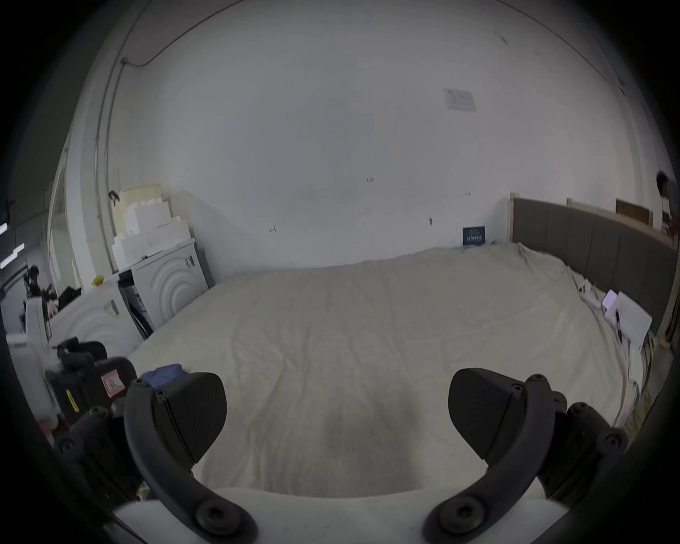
**Depth of the spot at 311,408 from the viewer? A rough figure will do.**
The depth is 0.36 meters.

**I need to know which is nearer the camera, the spot at 317,128 or the spot at 205,183.**
The spot at 317,128 is closer.

**The spot at 186,338 or the spot at 170,273: which one is nearer the camera?**
Going with the spot at 186,338.

**i need the depth for the spot at 411,131
A rough figure will do.**
It's roughly 0.94 meters from the lens.

**How much is the distance from the spot at 170,273 to the spot at 205,183? A rough figure will do.**
The distance is about 0.67 meters.

